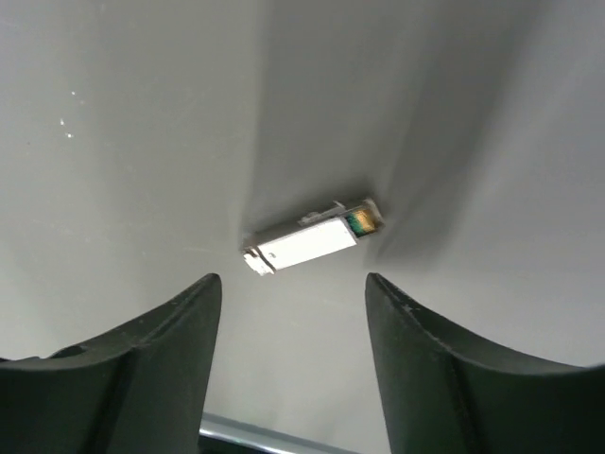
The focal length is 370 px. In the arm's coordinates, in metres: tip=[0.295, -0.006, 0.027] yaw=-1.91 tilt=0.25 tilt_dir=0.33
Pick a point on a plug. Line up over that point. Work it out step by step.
Plug: at (312, 241)
Where the gripper would land: (296, 264)
Gap right in the image ~ 0.006 m
Gap up in the image ~ 0.015 m
Image right, in the arm's axes = (cos(yaw), sin(yaw)) = (cos(-1.91), sin(-1.91)) = (-0.333, -0.943)
Image up, in the arm's axes = (-sin(yaw), cos(yaw)) = (0.943, -0.333)
Move = gap right * image right + gap up * image up = 0.006 * (-0.333, -0.943) + 0.015 * (0.943, -0.333) = (0.012, -0.011) m
Target = tip + move = (0.295, -0.006) + (0.012, -0.011) = (0.307, -0.017) m
Length of the move = sqrt(0.012**2 + (-0.011)**2) = 0.016 m
Lined up already (within 0.02 m)? 0.016 < 0.02, so yes
